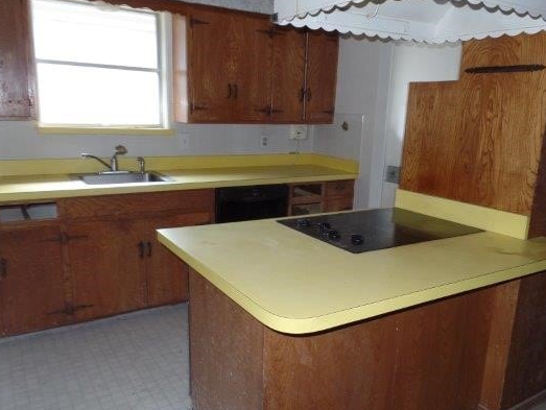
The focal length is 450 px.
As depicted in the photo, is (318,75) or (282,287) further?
(318,75)

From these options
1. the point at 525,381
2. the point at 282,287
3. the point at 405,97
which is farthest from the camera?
the point at 405,97

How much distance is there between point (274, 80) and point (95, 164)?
1514 mm

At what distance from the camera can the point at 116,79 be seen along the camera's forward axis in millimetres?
3357

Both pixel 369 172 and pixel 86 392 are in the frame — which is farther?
pixel 369 172

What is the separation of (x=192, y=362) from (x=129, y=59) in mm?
2380

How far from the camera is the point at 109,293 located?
114 inches

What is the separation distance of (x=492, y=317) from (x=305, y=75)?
98.8 inches

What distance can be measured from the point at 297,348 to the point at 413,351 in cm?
57

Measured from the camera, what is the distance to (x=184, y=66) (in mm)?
3299

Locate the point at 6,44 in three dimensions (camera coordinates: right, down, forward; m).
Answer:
(-1.56, -0.94, 2.68)

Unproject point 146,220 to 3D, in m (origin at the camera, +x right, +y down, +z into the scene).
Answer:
(-0.82, 0.10, 2.96)

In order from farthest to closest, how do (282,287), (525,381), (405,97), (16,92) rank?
(405,97) → (16,92) → (525,381) → (282,287)

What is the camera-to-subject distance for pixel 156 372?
2438 mm

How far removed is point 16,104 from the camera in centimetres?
277

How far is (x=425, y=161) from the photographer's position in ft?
7.56

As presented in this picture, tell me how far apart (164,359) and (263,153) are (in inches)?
80.8

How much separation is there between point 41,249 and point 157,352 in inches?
35.5

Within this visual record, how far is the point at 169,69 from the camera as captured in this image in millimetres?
3491

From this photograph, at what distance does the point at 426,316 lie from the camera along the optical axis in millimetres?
1734

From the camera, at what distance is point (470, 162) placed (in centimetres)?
209

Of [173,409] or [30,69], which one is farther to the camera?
[30,69]

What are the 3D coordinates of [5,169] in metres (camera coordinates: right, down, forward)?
(-1.74, -0.23, 2.98)
